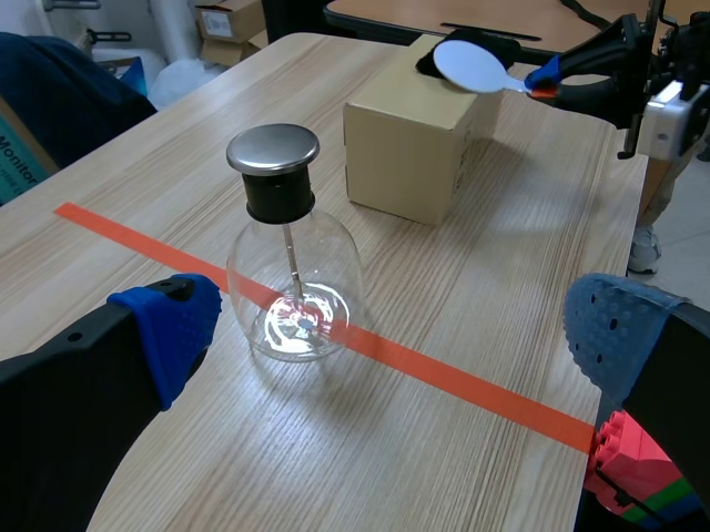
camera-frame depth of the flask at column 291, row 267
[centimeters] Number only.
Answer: 27.0
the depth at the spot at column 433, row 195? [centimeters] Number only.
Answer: 39.0
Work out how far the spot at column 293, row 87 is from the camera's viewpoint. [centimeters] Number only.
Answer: 61.2
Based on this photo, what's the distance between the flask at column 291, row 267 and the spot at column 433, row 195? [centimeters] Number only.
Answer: 17.4
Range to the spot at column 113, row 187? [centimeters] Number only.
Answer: 46.9
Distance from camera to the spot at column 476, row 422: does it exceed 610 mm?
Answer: No
